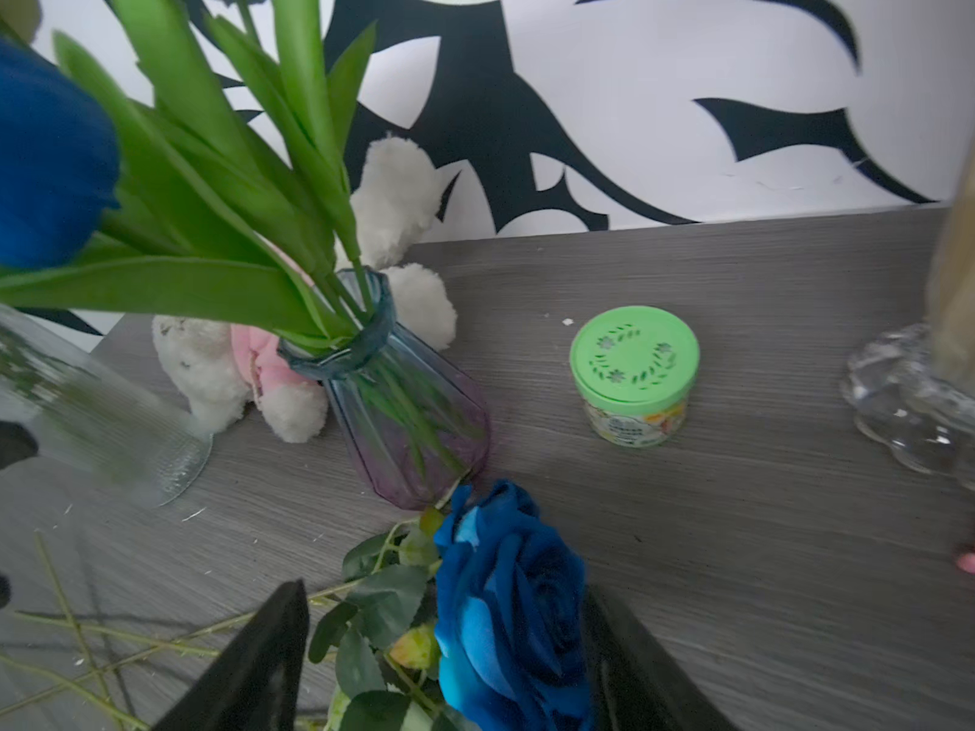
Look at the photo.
1. In the picture, would the vase seen at (x=406, y=404) be moved right or left to get to the teddy bear seen at (x=223, y=367)?
left
2. Judging by the image, which way, down or up, should the teddy bear seen at (x=223, y=367) go to reach the blue tulip seen at (x=8, y=158)?
up
3. To reach the blue tulip seen at (x=8, y=158) in this image, which way should the vase seen at (x=406, y=404) go vertically?
up
4. For the vase seen at (x=406, y=404) to end up at the blue tulip seen at (x=8, y=158), does it shift right or left?
left
